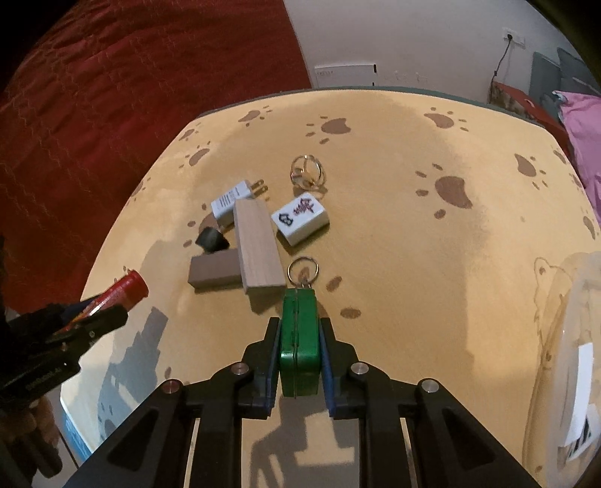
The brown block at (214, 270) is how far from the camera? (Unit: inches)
Depth: 7.4 inches.
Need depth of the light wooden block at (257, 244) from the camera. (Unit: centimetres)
Maybe 18.2 centimetres.
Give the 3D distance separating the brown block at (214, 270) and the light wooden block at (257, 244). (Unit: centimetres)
~4.5 centimetres
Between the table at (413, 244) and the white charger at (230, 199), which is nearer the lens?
Looks like the table.
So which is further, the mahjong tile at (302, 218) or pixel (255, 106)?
I think pixel (255, 106).
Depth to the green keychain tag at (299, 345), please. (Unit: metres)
0.099 metres or so.
